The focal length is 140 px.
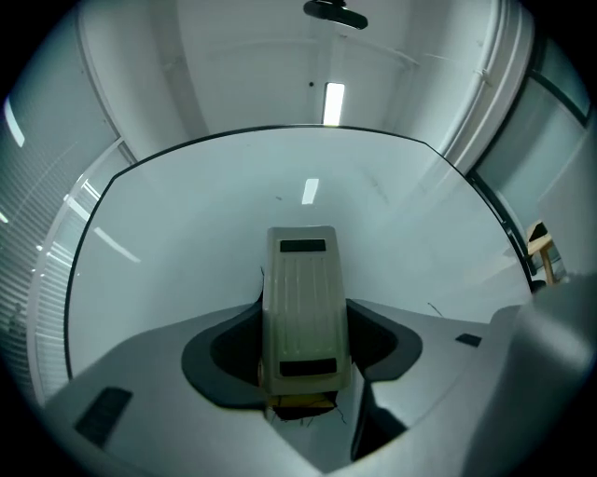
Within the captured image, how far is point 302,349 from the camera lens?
0.064 meters

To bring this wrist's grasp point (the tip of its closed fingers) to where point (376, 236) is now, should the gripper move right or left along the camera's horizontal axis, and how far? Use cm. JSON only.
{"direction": "right", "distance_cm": 7.7}

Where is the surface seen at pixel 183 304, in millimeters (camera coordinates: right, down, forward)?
(-98, 57, 90)

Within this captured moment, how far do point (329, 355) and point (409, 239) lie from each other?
0.162 metres

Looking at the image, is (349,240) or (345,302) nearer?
(345,302)

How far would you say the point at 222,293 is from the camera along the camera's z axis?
10.1cm

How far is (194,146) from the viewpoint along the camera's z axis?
0.789 feet

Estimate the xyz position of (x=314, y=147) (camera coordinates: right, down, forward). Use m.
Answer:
(0.027, -0.180, 0.258)

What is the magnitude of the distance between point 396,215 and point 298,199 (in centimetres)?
13.7

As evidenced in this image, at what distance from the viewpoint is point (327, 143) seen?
0.911 ft

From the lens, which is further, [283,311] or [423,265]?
[423,265]

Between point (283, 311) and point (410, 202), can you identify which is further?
point (410, 202)

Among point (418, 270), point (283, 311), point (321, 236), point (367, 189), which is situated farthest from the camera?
point (367, 189)

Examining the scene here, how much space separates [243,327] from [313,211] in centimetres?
13.0

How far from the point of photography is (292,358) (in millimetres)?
61

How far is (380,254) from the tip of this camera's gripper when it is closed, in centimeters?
8.5

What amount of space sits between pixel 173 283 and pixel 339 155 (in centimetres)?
31.6

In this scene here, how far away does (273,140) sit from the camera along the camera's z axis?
0.866ft

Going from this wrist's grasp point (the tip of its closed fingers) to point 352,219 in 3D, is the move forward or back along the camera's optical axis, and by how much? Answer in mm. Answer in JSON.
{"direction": "forward", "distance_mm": 47}

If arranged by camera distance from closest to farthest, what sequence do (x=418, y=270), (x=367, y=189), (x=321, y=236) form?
(x=321, y=236) < (x=418, y=270) < (x=367, y=189)

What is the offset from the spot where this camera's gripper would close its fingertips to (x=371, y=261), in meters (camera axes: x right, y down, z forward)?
(0.062, -0.028, 0.020)

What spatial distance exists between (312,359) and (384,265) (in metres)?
0.110

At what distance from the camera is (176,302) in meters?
0.089

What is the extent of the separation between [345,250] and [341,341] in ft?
0.275

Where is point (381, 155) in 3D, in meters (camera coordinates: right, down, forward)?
(0.197, -0.199, 0.289)

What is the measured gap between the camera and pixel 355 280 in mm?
118

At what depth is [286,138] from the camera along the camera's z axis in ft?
0.902
